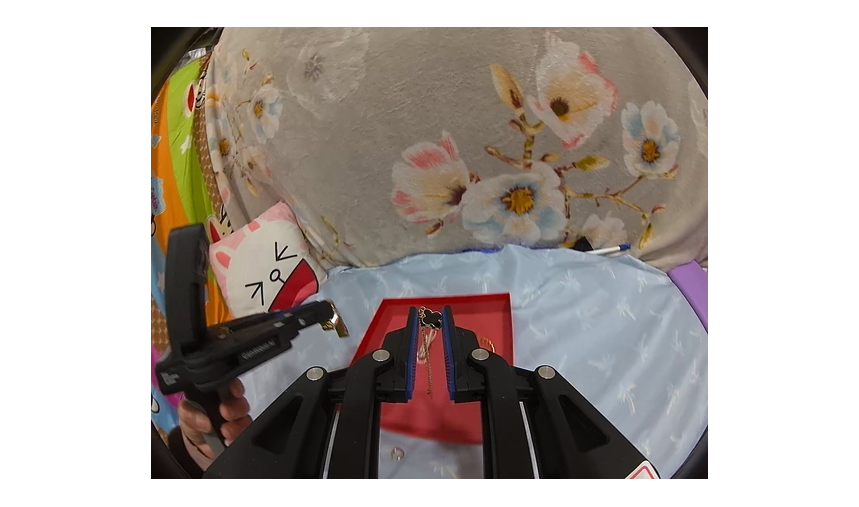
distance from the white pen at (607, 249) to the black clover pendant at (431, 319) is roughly 0.480 meters
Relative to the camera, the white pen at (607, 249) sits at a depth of 0.371 meters.
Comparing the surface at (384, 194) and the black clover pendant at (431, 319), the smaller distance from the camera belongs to the black clover pendant at (431, 319).
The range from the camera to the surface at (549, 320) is 0.313 meters.
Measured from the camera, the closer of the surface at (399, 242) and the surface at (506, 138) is the surface at (506, 138).
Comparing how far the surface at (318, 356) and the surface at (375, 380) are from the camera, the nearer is the surface at (375, 380).
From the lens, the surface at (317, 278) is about 0.587 meters away.
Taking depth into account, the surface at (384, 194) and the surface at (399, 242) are 0.143 meters apart.
